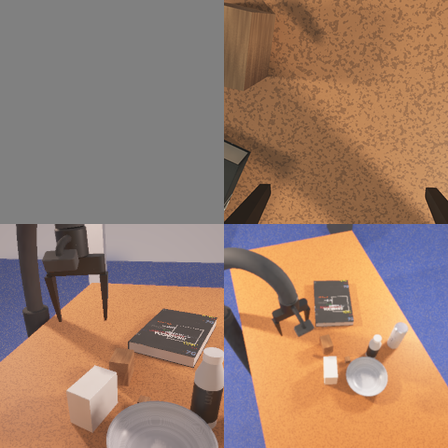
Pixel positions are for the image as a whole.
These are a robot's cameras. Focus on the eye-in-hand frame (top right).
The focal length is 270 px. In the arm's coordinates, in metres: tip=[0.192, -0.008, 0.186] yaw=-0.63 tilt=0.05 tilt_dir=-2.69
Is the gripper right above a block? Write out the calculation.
Block: pixel (230, 44)
Where the gripper would land: (351, 131)
Gap right in the picture ≈ -0.087 m
Gap up in the picture ≈ 0.089 m
Picture right, in the arm's axes = (cos(yaw), sin(yaw)) = (cos(-0.63), sin(-0.63)) = (0.808, -0.589)
Picture up, in the arm's axes = (-sin(yaw), cos(yaw)) = (0.589, 0.808)
Move = gap right × picture right + gap up × picture up = -0.087 × (0.808, -0.589) + 0.089 × (0.589, 0.808) = (-0.018, 0.123) m
New position = tip + move = (0.192, -0.008) + (-0.018, 0.123) = (0.174, 0.115) m
Length of the move = √((-0.018)² + 0.123²) = 0.124 m
Lined up (within 0.02 m)? 0.124 ≥ 0.02, so no
